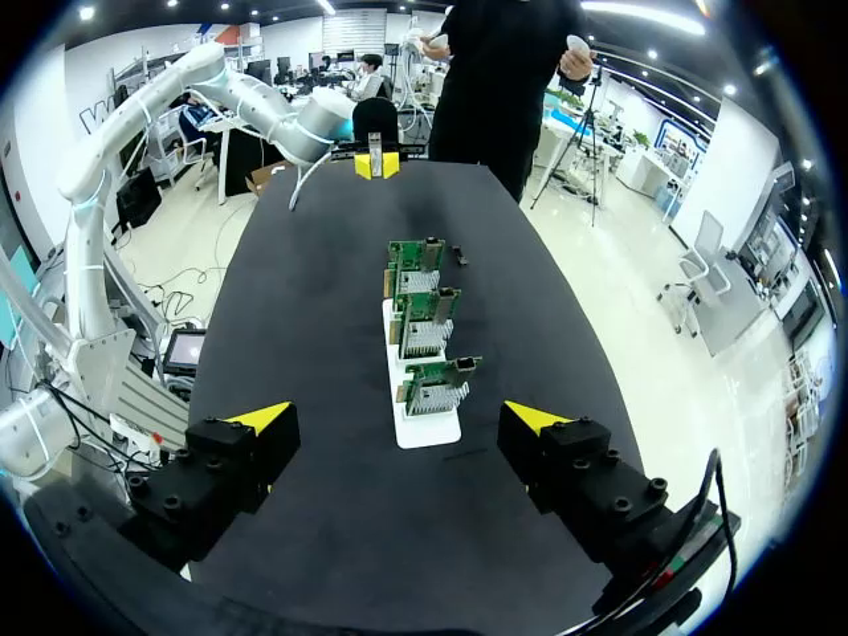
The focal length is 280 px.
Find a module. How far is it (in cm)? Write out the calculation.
Location: (422, 325)
Endpoints: (394, 316), (453, 329)
Span in the image = sqrt((453 - 394)^2 + (329 - 316)^2) = 60 px
True span ≈ 6.6 cm
Depth = focal length * true span / span in the image = 280 * 6.6 / 60 = 30.8 cm
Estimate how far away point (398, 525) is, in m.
0.25
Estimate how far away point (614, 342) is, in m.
1.37
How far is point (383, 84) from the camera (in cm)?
193.5
